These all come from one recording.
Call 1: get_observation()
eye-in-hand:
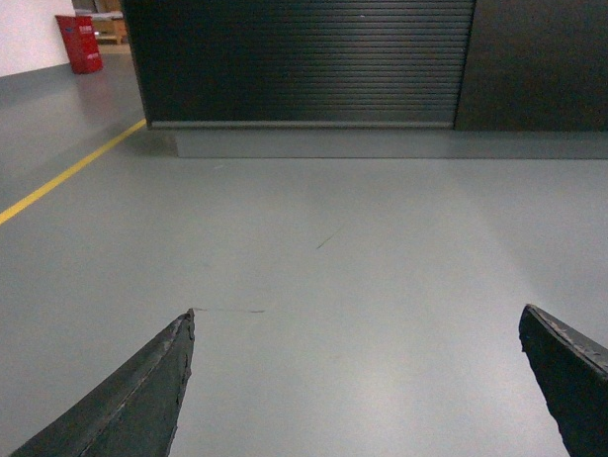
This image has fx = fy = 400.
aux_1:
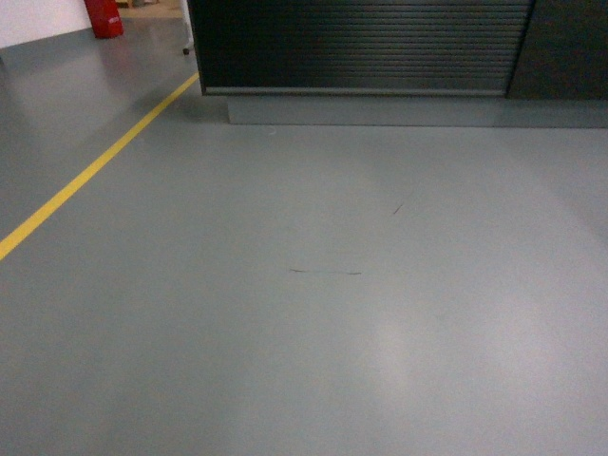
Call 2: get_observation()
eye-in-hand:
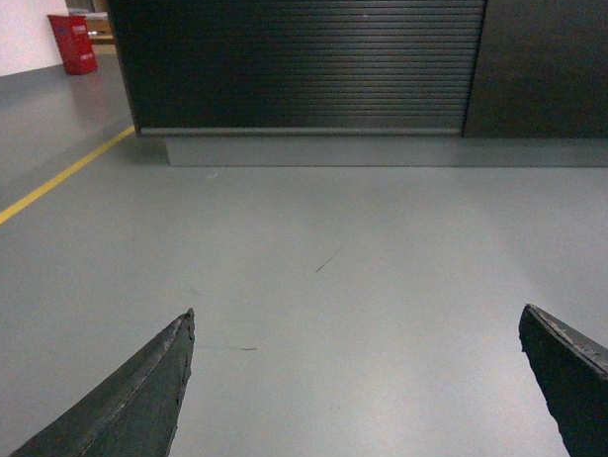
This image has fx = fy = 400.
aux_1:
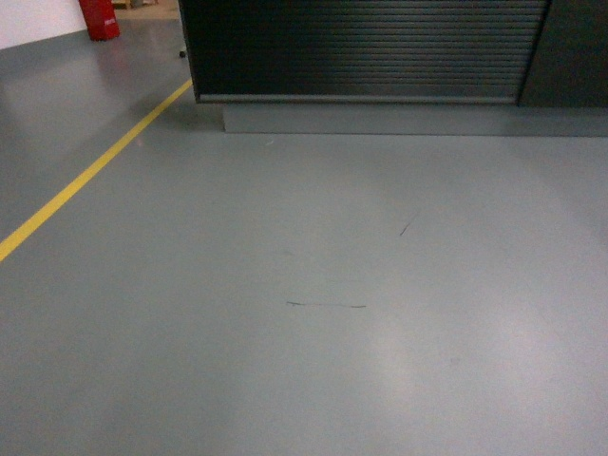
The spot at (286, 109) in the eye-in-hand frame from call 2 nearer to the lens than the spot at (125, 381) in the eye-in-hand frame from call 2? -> No.
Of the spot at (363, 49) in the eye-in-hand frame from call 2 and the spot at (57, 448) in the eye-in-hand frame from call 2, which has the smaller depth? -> spot at (57, 448) in the eye-in-hand frame from call 2
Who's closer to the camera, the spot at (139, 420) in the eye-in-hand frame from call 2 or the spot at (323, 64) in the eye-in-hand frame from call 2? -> spot at (139, 420) in the eye-in-hand frame from call 2
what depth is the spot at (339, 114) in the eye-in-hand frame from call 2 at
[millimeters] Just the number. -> 1592
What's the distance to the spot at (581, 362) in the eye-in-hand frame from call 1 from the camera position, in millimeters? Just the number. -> 76
